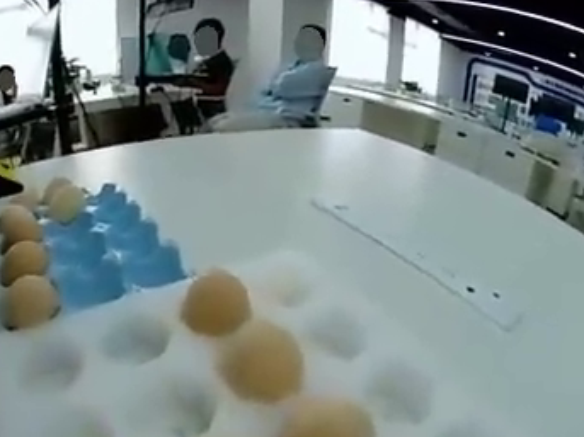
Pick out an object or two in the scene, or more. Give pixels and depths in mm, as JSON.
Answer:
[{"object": "white tray", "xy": [84, 425], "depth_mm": 120}]

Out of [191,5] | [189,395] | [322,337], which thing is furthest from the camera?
[191,5]

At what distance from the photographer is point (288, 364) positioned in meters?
0.160

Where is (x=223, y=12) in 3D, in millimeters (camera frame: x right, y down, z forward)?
(-784, -2913, 4343)

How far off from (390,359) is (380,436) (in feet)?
0.183

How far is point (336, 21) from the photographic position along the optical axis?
200.66 inches

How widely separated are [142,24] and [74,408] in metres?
1.969

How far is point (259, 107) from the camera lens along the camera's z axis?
2.148m

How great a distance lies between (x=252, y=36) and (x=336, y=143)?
13.112 feet

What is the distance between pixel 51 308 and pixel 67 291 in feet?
0.094

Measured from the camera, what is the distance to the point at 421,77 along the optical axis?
6.592m

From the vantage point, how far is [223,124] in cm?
203.7

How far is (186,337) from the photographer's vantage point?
0.183 metres

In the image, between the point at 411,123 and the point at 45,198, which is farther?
the point at 411,123

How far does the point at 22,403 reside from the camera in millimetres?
121

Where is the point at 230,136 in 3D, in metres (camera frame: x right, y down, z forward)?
(-0.139, -0.196, 0.828)

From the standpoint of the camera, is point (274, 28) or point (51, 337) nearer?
point (51, 337)

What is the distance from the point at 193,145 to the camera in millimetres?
729
